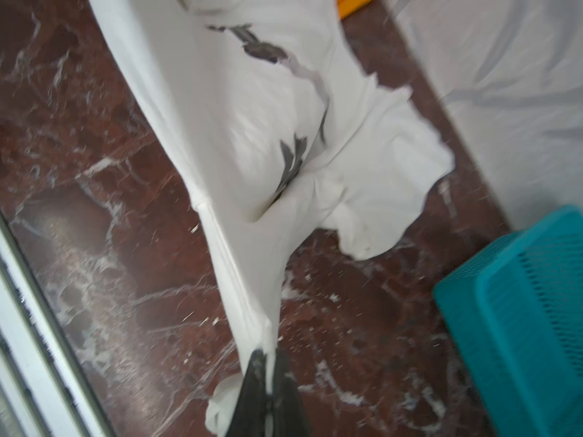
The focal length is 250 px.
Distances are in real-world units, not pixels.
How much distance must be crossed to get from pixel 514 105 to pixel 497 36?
111mm

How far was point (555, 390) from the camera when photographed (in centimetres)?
50.6

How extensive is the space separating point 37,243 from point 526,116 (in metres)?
0.752

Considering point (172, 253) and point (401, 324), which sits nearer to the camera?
point (172, 253)

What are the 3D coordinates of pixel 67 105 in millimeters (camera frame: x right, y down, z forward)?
(-292, -138, 291)

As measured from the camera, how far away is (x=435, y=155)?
0.484 m

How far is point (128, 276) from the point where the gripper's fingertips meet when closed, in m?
0.274

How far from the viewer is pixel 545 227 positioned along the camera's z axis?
0.392 m

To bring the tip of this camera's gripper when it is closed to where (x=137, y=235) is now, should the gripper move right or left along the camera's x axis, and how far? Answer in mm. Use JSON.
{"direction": "left", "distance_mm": 188}

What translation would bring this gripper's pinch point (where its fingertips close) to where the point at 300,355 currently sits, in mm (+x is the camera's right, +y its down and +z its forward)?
(22, 130, 258)

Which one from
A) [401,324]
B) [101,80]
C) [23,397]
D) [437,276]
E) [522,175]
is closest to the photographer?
[23,397]

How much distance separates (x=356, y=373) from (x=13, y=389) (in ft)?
1.379

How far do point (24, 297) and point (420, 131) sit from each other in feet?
2.060

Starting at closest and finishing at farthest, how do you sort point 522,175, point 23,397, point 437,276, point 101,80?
point 23,397, point 101,80, point 437,276, point 522,175

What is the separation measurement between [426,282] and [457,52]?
1.322 ft

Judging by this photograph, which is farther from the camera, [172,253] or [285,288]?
[285,288]

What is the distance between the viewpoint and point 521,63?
1.458ft

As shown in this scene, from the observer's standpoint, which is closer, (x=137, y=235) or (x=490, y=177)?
(x=137, y=235)

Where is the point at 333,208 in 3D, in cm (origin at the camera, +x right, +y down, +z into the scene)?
(6.3, -1.5, 39.0)

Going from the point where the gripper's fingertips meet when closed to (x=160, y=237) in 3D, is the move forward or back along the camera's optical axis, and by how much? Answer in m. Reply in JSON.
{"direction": "forward", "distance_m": 0.214}

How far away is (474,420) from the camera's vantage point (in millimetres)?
440

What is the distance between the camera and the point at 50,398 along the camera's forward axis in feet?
0.793

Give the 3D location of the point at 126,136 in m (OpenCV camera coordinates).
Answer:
(-0.223, -0.103, 0.311)

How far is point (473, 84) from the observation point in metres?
0.503

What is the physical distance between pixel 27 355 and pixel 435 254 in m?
0.593

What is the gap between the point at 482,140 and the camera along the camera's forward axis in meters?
0.534

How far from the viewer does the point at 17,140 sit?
266 mm
